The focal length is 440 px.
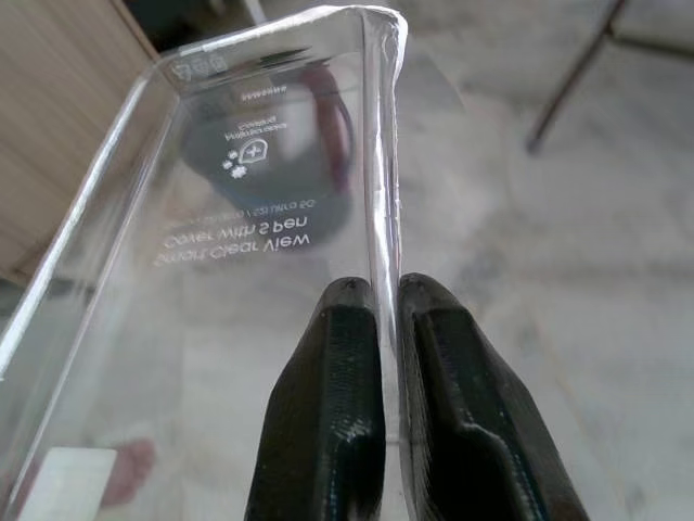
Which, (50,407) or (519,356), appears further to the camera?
(519,356)

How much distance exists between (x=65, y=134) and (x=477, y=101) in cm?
89.7

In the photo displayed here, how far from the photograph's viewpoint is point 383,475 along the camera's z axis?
63 mm

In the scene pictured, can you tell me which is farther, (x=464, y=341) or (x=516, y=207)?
(x=516, y=207)

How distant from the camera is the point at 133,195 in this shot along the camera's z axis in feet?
0.476

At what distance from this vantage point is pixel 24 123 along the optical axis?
2.864 ft

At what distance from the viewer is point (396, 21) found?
0.140m

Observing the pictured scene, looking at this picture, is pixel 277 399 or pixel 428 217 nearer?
pixel 277 399

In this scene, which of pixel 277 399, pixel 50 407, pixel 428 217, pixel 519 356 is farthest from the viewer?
pixel 428 217

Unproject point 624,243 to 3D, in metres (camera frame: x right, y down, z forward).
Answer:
(0.487, -0.024, 0.792)

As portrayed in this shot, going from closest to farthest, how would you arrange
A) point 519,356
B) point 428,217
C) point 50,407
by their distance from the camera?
point 50,407, point 519,356, point 428,217

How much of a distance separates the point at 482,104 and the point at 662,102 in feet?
1.144

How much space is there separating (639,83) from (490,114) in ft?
0.998

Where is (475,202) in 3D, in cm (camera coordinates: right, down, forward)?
(24.1, -10.8, 87.3)

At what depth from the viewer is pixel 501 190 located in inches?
34.38

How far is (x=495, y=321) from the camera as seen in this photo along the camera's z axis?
763mm

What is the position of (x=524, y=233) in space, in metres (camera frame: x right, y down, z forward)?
(0.320, -0.043, 0.827)

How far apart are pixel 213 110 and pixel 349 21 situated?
2.25 inches

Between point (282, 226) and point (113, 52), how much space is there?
1.013 meters

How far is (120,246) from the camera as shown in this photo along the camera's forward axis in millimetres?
135

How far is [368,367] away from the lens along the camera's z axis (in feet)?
0.211

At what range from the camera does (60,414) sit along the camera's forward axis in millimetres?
106

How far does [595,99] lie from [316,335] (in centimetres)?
105.4
